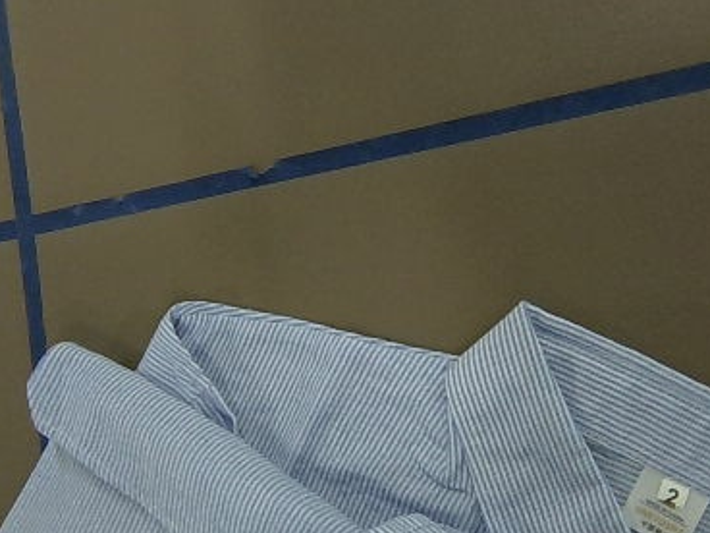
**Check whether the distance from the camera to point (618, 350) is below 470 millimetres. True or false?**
True

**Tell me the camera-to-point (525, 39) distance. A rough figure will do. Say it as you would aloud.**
Three hundred fifty-seven millimetres

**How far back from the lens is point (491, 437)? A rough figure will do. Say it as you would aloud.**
Three hundred forty millimetres

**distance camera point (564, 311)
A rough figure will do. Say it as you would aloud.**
Three hundred forty-seven millimetres

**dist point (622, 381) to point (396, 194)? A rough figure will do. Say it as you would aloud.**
One hundred seventeen millimetres

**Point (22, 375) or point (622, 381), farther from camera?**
Point (22, 375)

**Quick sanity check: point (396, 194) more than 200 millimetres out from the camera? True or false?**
True

